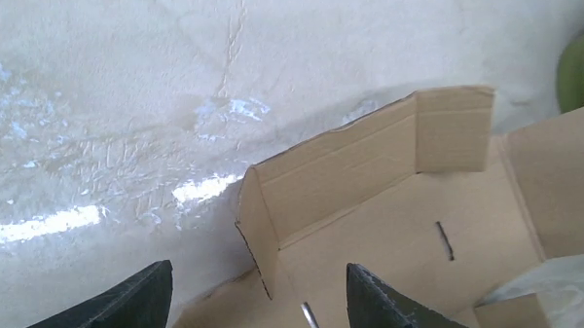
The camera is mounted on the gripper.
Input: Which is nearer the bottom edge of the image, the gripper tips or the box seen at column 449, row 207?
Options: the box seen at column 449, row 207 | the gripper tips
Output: the gripper tips
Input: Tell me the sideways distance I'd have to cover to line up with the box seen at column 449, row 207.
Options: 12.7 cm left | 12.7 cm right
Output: 12.7 cm right
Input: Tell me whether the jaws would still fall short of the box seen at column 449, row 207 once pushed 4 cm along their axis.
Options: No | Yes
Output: Yes
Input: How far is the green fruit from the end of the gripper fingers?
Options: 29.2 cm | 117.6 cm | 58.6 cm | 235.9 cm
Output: 29.2 cm
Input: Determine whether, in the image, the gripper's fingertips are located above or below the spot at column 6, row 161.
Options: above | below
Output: below
